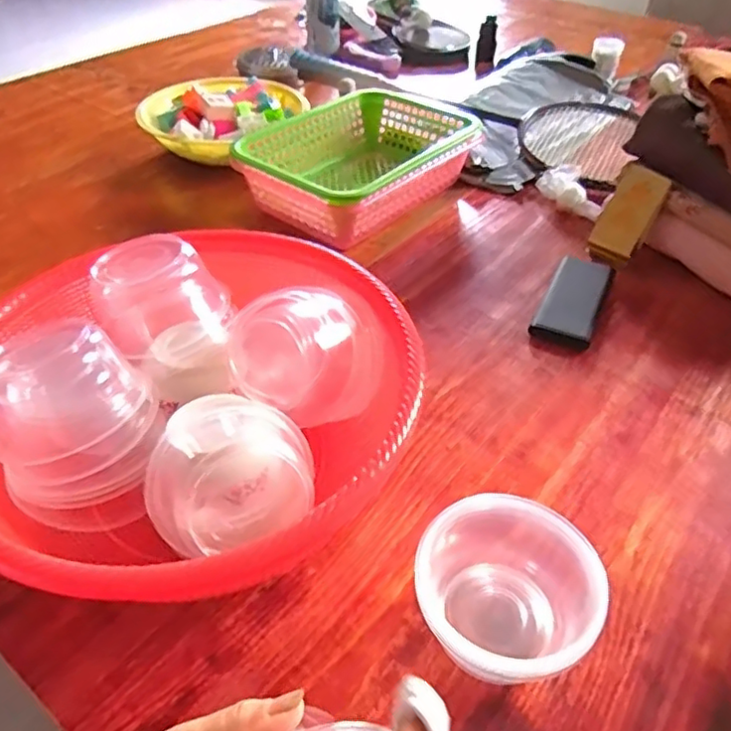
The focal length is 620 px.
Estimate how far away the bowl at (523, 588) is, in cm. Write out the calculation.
Edge pixels: (414, 588), (609, 588)
Physical size ≈ 12.8 cm
Size in pixels = 609 − 414 = 195 px
Distance from the camera = focal length × physical size ÷ size in pixels = 620 × 12.8 ÷ 195 = 40.7 cm
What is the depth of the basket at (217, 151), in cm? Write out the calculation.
Edge pixels: (135, 108), (310, 107)
Physical size ≈ 27.1 cm
Size in pixels = √((310 − 135)² + (108 − 107)²) = 175 px
Distance from the camera = focal length × physical size ÷ size in pixels = 620 × 27.1 ÷ 175 = 96.0 cm
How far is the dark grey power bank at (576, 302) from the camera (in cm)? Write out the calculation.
Edge pixels: (585, 260), (555, 344)
Physical size ≈ 9.8 cm
Size in pixels = √((585 − 555)² + (344 − 260)²) = 89 px
Distance from the camera = focal length × physical size ÷ size in pixels = 620 × 9.8 ÷ 89 = 68.3 cm
